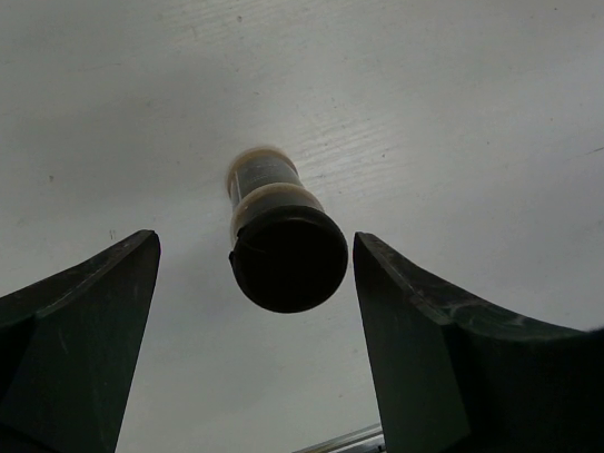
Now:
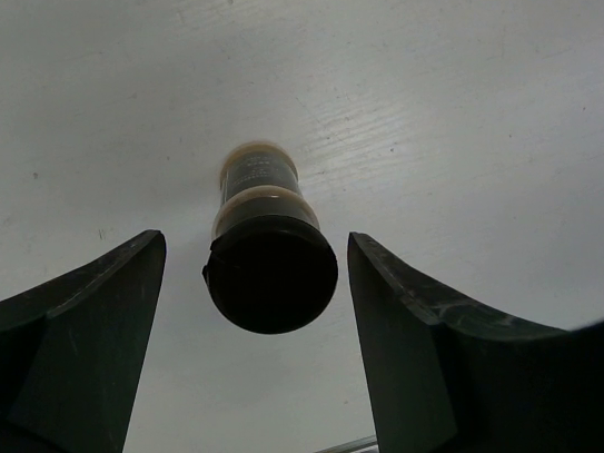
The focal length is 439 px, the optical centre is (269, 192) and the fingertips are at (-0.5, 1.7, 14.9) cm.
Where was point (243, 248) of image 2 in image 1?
[267, 234]
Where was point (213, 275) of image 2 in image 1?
[240, 259]
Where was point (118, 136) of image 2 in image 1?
[131, 141]
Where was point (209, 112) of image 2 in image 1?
[218, 120]
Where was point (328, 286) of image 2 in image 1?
[340, 270]
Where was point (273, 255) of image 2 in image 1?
[293, 240]
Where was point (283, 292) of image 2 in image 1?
[301, 274]
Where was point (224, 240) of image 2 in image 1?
[248, 229]
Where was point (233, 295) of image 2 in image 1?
[258, 277]
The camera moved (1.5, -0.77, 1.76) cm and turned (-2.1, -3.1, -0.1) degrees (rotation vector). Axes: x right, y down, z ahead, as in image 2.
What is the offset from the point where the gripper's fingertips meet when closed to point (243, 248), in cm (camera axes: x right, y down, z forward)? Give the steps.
In image 1: (267, 234)
Lens distortion: small
Corrected for the turn = (267, 234) rotated by (2.1, 3.1, 0.1) degrees = (291, 218)
Shift in x = 291 - 243 = 48 px
Pixels from centre = 291 - 269 = 22 px
Depth = (focal length * move right - pixels from centre * move ahead) / shift = (439 * 1.5 - 22 * 1.76) / 48 = (658.5 - 38.72) / 48 = 619.78 / 48 = 12.9 cm
Right of the camera = (x - centre x) * depth / focal length = (243 - 269) * 12.9 / 439 = -0.8 cm
Down from the camera = (y - centre y) * depth / focal length = (248 - 192) * 12.9 / 439 = 1.6 cm
From the fingertips = (right, down, depth) - fingertips = (-0.8, 1.6, 12.9) - (-0.5, 1.7, 14.9) = (-0.3, -0.1, -2.0) cm
If I closed now, would that point be between the fingertips? maybe
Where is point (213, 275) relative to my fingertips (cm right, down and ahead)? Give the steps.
In image 1: (240, 259)
Lens distortion: small
Corrected for the turn = (240, 259) rotated by (2.1, 3.1, 0.1) degrees = (264, 242)
Shift in x = 264 - 213 = 51 px
Pixels from centre = 264 - 269 = -5 px
Depth = (focal length * move right - pixels from centre * move ahead) / shift = (439 * 1.5 - (-5) * 1.76) / 51 = (658.5 - (-8.8)) / 51 = 667.3 / 51 = 13.1 cm
Right of the camera = (x - centre x) * depth / focal length = (213 - 269) * 13.1 / 439 = -1.7 cm
Down from the camera = (y - centre y) * depth / focal length = (275 - 192) * 13.1 / 439 = 2.5 cm
From the fingertips = (right, down, depth) - fingertips = (-1.7, 2.5, 13.1) - (-0.5, 1.7, 14.9) = (-1.2, 0.8, -1.8) cm
If I closed now, would that point be between the fingertips? yes
